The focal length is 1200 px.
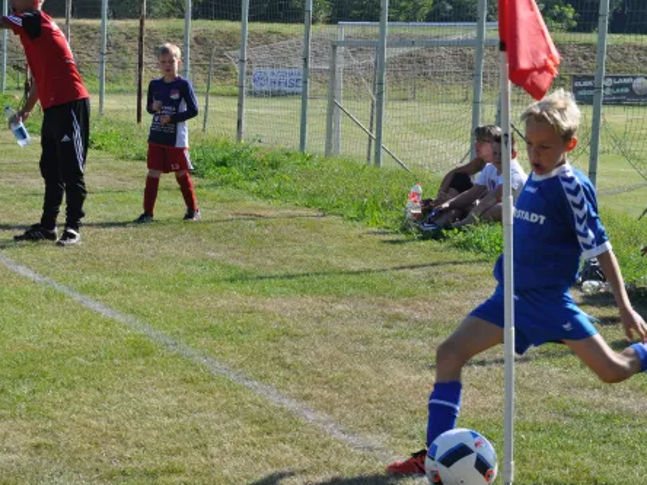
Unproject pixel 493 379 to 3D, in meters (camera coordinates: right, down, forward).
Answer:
(0.99, 0.80, 6.97)

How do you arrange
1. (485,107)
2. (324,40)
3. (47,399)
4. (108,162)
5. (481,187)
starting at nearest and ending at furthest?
(47,399), (481,187), (108,162), (324,40), (485,107)

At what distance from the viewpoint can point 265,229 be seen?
41.0ft

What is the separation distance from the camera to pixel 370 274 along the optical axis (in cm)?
1022

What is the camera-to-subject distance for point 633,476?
531 centimetres

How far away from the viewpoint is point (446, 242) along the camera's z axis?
11.8 meters

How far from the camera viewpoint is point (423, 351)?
7.61 metres

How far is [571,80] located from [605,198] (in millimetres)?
2175

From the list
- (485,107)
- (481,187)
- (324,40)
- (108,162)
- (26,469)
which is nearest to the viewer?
(26,469)

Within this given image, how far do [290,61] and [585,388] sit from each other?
26164 mm

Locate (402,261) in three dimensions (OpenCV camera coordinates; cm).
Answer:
(72, 17, 1093)

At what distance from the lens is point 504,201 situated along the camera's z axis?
4.95 meters

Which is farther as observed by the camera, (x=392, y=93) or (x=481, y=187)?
(x=392, y=93)

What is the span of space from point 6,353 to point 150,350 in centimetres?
86

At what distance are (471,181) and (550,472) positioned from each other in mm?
7724

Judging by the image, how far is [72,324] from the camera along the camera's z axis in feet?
26.0

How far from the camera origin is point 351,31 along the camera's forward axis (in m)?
22.7

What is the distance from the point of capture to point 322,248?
37.5 feet

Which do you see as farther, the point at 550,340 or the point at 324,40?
the point at 324,40

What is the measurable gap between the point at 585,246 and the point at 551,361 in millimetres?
2489

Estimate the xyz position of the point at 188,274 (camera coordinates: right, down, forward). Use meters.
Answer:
(-1.11, 0.26, 9.86)

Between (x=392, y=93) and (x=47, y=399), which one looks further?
(x=392, y=93)

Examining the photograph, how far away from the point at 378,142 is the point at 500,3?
12.0 meters
